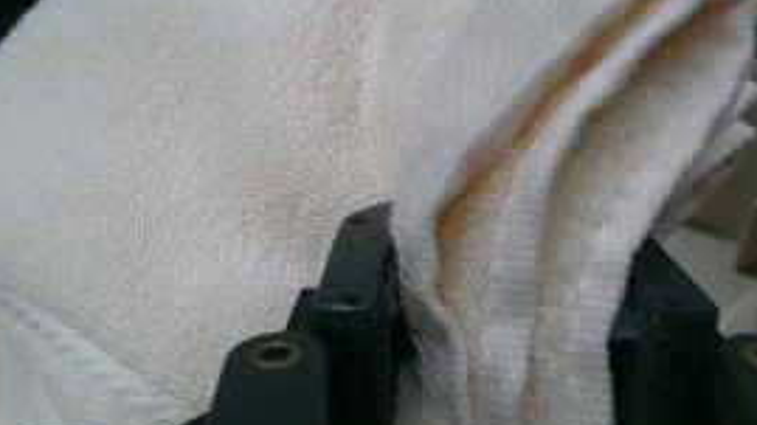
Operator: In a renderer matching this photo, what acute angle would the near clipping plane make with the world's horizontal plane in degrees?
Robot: 44
